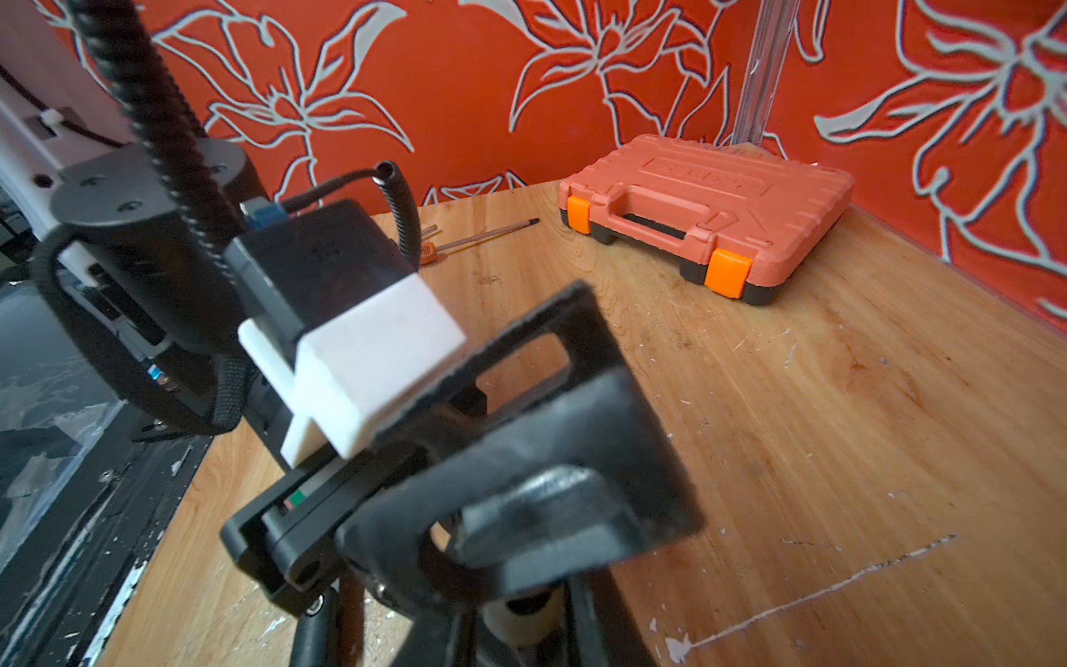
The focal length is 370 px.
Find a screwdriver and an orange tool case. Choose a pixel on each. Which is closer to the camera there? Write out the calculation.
Screwdriver: at (506, 229), depth ≈ 52.0 cm
Orange tool case: at (704, 207), depth ≈ 39.1 cm
Compare the depths: 39.1 < 52.0
Answer: orange tool case
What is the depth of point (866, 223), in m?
0.426
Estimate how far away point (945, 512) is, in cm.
22.5
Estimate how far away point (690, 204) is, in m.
0.399
